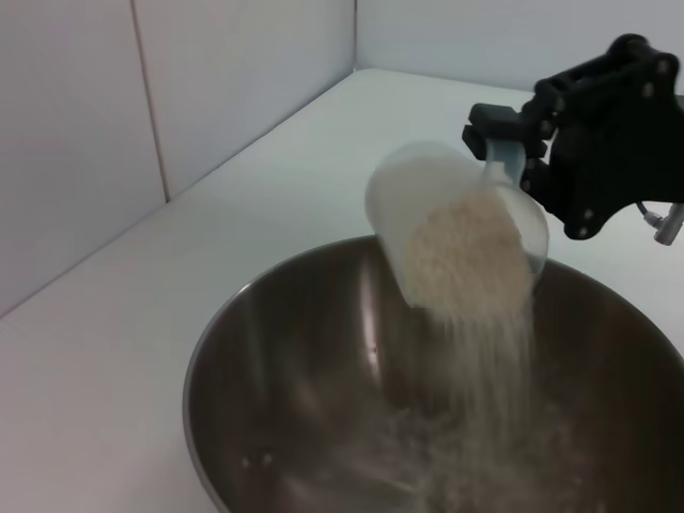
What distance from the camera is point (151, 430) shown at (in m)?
0.373

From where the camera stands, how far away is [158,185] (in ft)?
1.841

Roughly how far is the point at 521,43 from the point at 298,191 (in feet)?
1.140

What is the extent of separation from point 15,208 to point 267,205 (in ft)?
0.670

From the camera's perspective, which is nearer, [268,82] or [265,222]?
[265,222]

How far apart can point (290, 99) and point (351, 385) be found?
1.398ft

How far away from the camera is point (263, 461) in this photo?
0.337 meters

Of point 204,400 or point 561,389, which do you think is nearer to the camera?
point 204,400

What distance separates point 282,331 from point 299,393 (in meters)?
0.038

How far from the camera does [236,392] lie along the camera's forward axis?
32.7 centimetres

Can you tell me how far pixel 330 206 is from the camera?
569mm

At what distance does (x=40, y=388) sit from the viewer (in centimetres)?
40.1

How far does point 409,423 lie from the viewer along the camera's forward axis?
0.370 m

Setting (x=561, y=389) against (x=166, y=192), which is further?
(x=166, y=192)

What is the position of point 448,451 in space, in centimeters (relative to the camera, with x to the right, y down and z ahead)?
(6.2, 10.5, 35.6)

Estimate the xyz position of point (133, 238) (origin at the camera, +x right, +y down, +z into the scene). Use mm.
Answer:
(-164, -17, 532)

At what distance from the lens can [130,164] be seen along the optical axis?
1.719 feet
